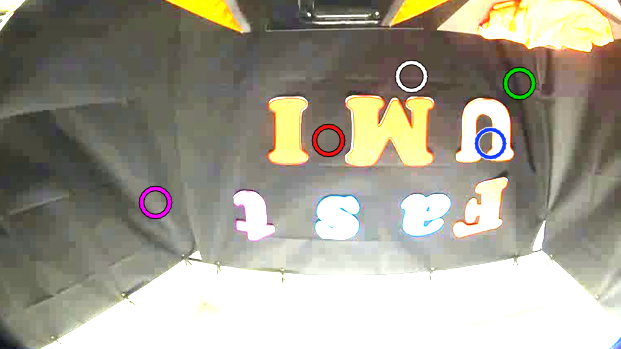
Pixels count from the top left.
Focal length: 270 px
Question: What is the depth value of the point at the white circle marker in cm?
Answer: 101.8

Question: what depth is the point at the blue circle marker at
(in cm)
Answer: 108.5

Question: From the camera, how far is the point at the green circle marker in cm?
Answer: 100.1

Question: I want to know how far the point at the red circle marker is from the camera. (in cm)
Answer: 114.4

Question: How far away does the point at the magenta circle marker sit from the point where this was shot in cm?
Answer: 123.2

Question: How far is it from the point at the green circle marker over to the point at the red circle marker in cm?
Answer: 107.2

